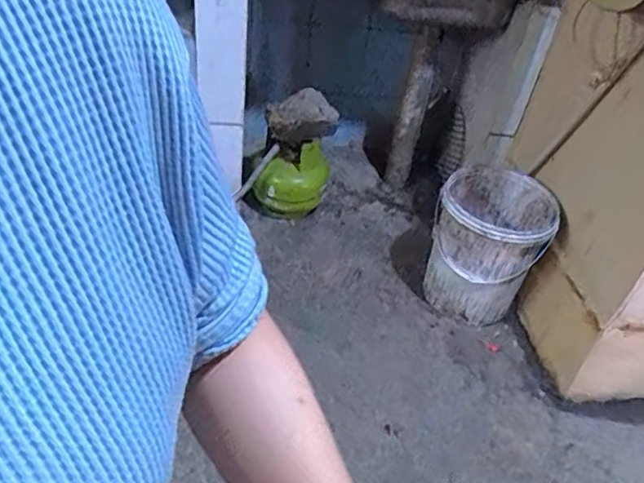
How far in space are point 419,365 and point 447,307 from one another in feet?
0.676

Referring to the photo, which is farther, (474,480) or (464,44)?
(464,44)

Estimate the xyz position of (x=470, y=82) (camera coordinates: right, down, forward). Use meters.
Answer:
(0.502, -0.536, 2.023)

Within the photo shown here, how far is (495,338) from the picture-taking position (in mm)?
1700

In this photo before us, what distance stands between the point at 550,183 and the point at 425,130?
1.967 feet

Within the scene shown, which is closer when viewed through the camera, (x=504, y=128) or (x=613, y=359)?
(x=613, y=359)

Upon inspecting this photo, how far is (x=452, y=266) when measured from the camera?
165.3 centimetres

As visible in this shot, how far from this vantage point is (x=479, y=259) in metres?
1.567

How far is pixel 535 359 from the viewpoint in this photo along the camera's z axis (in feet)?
5.421

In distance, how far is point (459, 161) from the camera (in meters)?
2.123

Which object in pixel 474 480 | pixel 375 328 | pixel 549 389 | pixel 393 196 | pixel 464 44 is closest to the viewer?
pixel 474 480

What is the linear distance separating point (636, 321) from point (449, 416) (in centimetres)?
50.0

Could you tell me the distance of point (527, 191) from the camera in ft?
5.651

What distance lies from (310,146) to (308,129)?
64 millimetres

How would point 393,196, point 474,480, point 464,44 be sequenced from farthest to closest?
1. point 393,196
2. point 464,44
3. point 474,480

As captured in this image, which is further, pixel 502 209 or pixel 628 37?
pixel 502 209

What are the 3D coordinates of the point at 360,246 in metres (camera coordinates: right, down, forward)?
(0.129, 0.018, 2.014)

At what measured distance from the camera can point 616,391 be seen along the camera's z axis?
5.110ft

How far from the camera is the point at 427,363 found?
1.618 metres

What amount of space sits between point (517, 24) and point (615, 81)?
1.451ft

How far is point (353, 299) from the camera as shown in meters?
1.839

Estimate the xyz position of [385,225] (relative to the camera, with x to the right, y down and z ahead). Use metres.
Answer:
(0.221, -0.055, 2.082)

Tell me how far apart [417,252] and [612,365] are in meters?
0.691
